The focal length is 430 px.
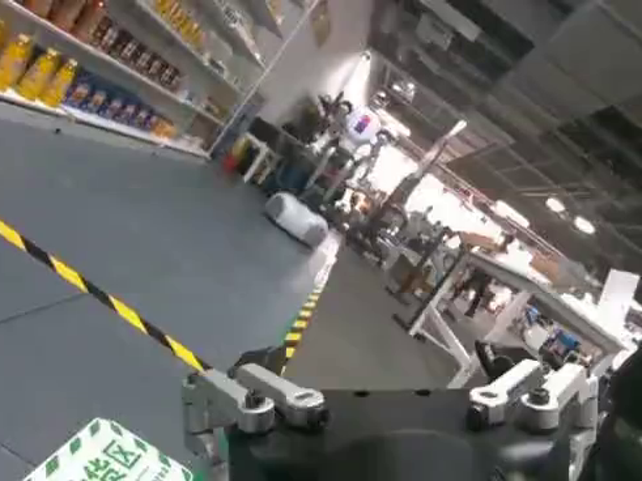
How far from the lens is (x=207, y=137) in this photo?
14.420 ft

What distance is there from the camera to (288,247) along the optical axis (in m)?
3.49

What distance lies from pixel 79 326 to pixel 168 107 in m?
2.71

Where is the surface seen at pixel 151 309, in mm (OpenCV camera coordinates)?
(-490, 199, 1283)

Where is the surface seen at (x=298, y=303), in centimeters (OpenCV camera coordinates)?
(-11.3, 33.8, 229.3)

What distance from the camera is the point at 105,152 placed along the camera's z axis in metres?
2.47

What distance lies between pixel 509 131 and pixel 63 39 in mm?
6011

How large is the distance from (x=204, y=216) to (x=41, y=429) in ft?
6.52

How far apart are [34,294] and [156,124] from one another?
95.80 inches

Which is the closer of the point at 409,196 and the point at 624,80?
the point at 624,80

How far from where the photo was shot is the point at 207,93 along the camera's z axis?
3.95m

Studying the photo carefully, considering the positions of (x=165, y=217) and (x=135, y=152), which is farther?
(x=135, y=152)

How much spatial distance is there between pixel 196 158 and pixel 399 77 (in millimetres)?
3757

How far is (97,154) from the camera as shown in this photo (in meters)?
2.33

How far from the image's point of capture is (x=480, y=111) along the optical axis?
6406mm

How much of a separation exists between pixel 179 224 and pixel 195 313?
87.0 cm

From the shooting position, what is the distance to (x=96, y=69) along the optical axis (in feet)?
7.58

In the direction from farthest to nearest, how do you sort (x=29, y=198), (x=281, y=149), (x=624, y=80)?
1. (x=281, y=149)
2. (x=624, y=80)
3. (x=29, y=198)

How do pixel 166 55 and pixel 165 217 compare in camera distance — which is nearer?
pixel 165 217

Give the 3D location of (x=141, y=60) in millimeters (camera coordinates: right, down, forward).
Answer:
(-1028, -1039, 2569)

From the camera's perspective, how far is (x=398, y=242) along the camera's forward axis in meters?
6.20

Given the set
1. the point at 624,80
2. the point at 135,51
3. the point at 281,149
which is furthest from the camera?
the point at 281,149

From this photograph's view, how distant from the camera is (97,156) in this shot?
7.550 ft
